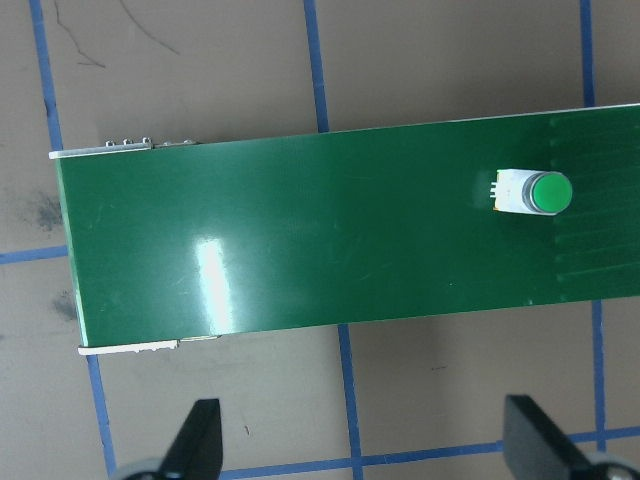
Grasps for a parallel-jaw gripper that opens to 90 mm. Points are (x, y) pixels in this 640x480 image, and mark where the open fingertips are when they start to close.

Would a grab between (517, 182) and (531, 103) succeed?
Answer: No

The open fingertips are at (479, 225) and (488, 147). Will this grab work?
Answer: No

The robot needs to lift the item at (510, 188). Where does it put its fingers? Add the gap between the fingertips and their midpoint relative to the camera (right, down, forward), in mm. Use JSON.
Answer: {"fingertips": [[526, 221], [532, 161]], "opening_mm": 44, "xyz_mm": [150, -33, 339]}

